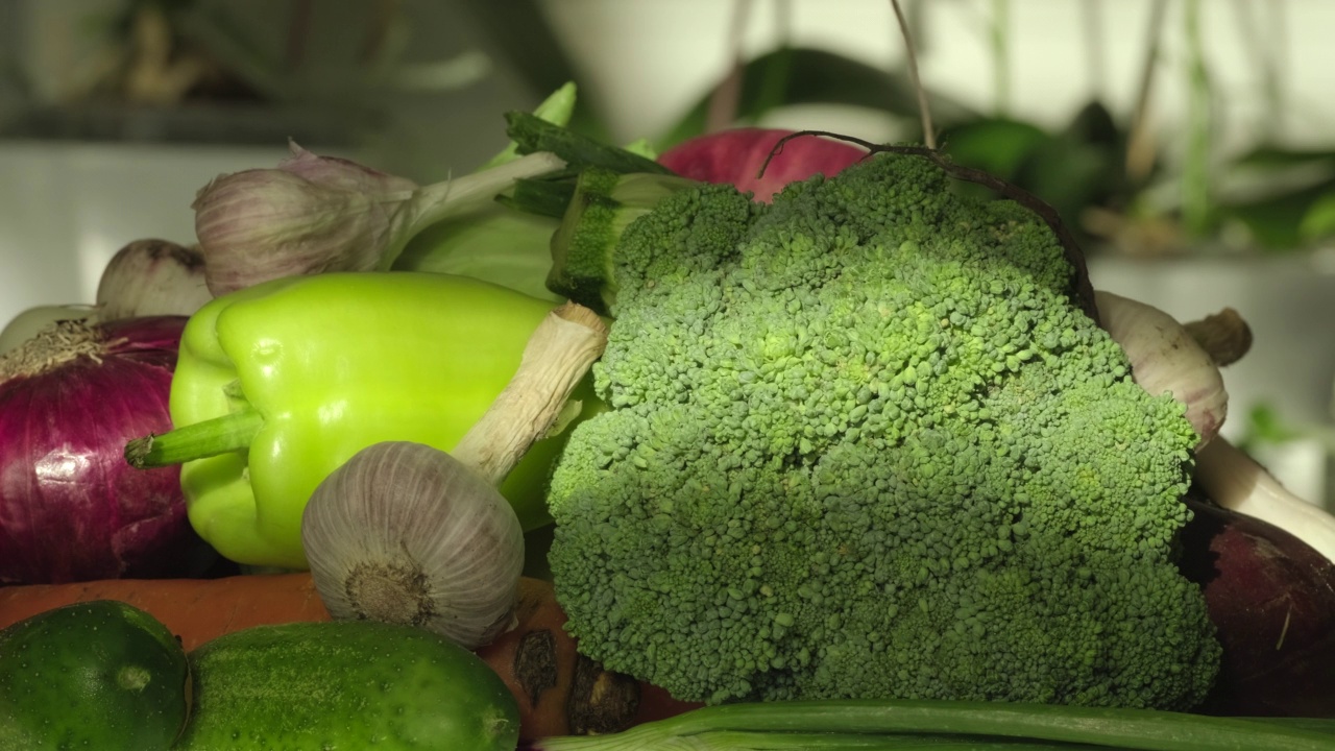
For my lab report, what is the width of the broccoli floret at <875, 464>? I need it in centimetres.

14.5

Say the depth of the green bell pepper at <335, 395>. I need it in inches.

16.5

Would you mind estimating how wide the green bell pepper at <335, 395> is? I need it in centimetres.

7.1

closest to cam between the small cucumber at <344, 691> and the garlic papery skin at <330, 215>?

small cucumber

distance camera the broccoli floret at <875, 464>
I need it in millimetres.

383

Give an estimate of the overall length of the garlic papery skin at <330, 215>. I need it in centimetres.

9.8

